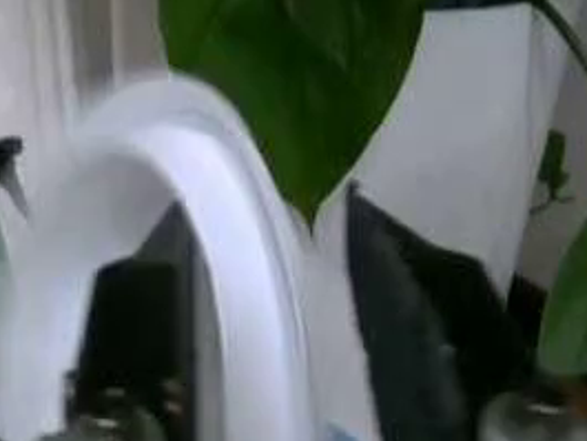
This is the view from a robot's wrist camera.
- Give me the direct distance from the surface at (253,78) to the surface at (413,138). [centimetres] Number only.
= 14.5
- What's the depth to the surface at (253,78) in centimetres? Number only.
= 38.1
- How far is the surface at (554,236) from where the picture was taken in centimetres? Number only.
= 95.3
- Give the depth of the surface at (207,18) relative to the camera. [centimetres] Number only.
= 38.4
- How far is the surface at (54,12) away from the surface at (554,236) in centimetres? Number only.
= 64.2
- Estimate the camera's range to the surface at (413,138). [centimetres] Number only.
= 48.7
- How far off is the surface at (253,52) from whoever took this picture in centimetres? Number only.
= 38.0
